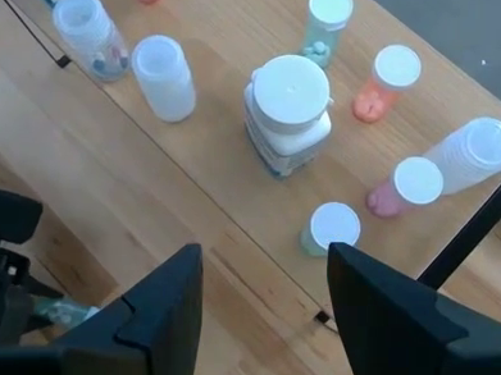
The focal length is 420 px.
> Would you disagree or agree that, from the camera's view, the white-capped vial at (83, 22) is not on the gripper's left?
disagree
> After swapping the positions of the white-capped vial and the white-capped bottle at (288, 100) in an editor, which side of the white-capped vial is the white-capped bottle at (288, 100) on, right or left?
left
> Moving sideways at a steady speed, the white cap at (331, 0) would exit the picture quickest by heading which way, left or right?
right
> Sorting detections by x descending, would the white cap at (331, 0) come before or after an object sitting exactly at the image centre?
before
